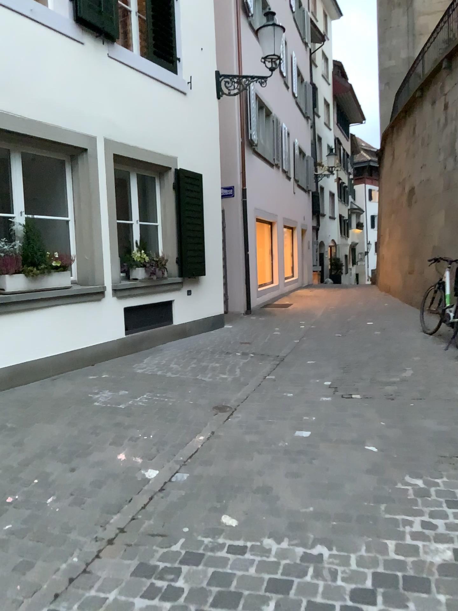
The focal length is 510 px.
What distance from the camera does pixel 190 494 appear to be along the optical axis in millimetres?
2748

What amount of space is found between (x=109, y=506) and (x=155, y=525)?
33 centimetres

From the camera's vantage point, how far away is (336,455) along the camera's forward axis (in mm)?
3094

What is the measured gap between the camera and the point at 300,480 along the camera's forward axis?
2.82 meters

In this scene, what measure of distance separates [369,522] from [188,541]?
84 cm

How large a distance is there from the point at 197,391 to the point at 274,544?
251 centimetres

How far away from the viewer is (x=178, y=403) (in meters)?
4.32

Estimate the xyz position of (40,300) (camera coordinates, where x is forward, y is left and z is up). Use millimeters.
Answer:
(4953, 1838, -19)

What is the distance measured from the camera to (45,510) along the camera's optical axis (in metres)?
2.61

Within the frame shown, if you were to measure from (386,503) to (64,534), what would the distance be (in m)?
1.56

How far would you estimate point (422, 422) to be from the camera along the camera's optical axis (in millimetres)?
3527

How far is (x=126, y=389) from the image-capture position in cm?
469

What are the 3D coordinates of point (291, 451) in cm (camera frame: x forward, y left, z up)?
(323, -40, -97)

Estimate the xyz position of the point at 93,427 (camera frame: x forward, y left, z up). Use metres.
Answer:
(3.73, 1.00, -0.95)

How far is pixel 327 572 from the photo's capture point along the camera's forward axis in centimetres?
199

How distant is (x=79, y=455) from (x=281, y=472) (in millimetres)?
1306

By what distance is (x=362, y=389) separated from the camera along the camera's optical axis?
4.45 metres
